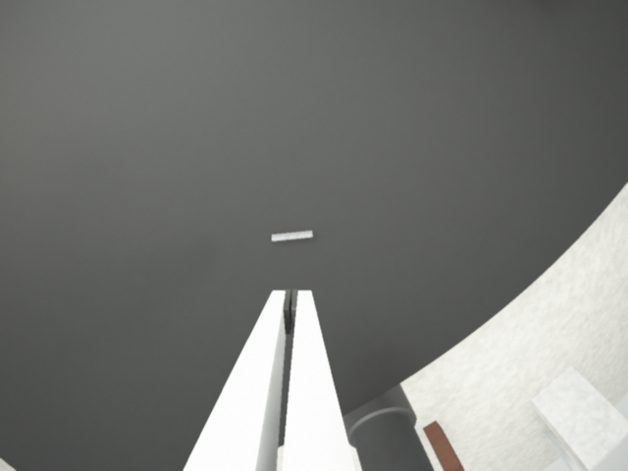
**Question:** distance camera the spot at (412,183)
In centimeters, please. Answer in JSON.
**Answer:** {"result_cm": 26.1}

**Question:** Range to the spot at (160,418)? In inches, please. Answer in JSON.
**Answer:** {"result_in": 12.3}

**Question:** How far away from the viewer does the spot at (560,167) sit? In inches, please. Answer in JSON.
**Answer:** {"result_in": 10.9}

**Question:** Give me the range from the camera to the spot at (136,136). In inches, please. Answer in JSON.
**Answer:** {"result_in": 8.6}

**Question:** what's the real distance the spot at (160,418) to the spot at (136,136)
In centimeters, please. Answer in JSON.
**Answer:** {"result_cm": 31.5}

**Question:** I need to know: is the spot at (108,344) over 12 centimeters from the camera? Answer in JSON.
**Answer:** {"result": true}

